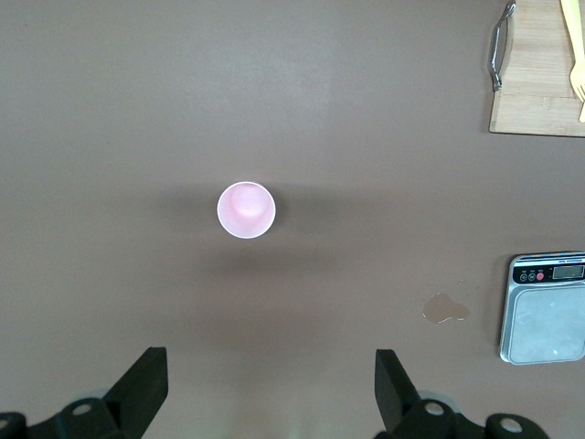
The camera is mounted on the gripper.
Lateral shift needed to align the end effector with the pink cup at pixel (247,208)?
A: 0.064 meters to the right
B: 0.064 meters to the left
Answer:
B
What's the camera's distance to the pink cup at pixel (247,208)?
A: 0.303 meters
B: 0.543 meters
Answer:
B
